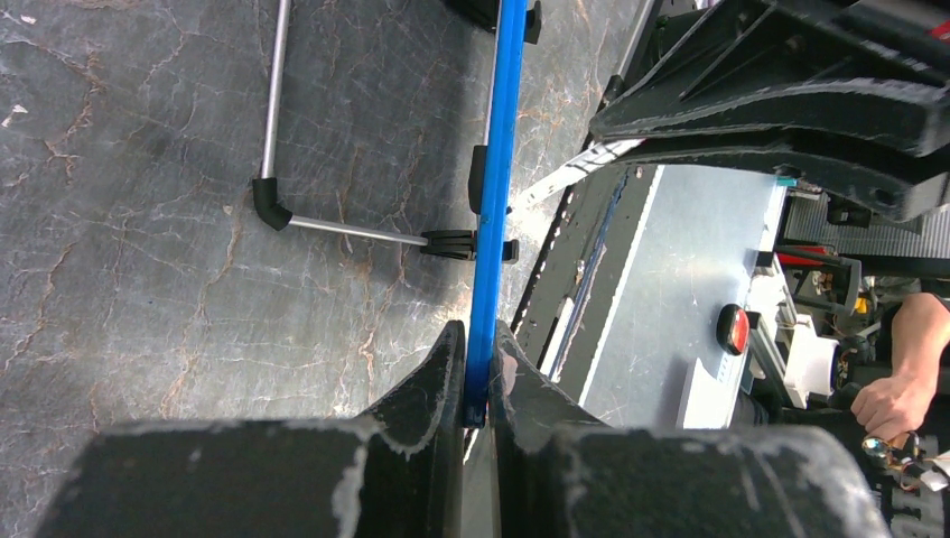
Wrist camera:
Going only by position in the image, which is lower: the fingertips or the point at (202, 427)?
the point at (202, 427)
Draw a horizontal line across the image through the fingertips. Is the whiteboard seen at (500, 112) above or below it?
above
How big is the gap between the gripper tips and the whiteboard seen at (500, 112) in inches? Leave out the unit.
2.7
